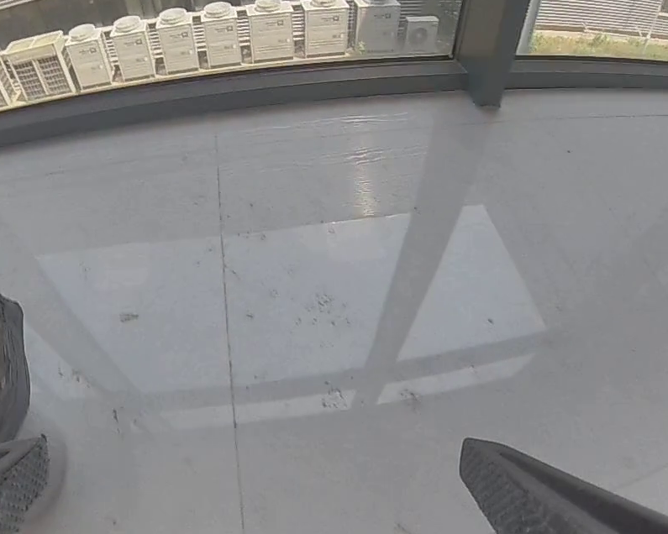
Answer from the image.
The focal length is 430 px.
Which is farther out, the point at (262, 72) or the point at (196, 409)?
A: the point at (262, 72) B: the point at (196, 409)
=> A: the point at (262, 72)
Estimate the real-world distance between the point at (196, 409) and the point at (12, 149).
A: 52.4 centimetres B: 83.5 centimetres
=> B: 83.5 centimetres
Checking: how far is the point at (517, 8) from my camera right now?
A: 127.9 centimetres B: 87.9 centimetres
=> B: 87.9 centimetres
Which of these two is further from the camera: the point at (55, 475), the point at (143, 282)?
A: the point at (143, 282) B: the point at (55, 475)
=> A: the point at (143, 282)
